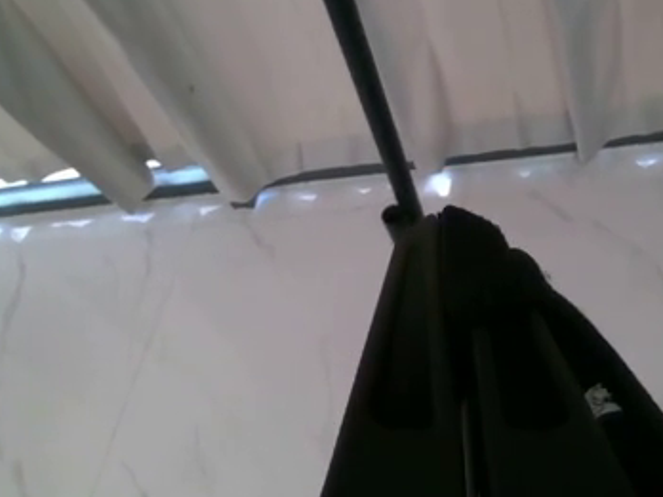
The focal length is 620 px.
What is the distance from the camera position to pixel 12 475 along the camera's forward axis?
149.7 centimetres

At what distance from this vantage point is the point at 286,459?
4.219 feet

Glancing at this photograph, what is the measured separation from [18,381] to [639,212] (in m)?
1.587

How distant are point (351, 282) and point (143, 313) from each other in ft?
1.852

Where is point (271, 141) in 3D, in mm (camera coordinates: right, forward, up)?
(-153, 1678, 286)

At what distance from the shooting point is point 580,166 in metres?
1.455

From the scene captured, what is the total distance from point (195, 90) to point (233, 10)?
0.754 feet

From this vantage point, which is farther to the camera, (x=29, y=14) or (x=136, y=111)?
(x=136, y=111)

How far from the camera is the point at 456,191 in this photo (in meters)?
1.543

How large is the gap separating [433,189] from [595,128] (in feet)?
1.364

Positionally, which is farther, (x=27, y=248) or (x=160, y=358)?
(x=27, y=248)

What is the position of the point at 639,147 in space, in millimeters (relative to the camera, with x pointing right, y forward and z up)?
(745, 1423, 245)

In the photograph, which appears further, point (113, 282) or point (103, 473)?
point (113, 282)

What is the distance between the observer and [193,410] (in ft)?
4.712

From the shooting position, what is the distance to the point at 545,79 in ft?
4.496

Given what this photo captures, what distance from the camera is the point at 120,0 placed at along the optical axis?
130.1 cm

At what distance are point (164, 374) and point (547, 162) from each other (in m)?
1.065

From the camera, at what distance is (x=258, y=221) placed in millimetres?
1712

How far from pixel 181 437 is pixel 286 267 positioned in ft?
1.537

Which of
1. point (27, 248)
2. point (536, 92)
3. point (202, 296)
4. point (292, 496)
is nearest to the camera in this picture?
point (292, 496)

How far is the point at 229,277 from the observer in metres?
1.634

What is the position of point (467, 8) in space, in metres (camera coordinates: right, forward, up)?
(0.287, 1.265, 0.501)

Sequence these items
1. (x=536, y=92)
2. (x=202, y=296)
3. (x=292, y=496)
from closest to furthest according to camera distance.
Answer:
(x=292, y=496)
(x=536, y=92)
(x=202, y=296)
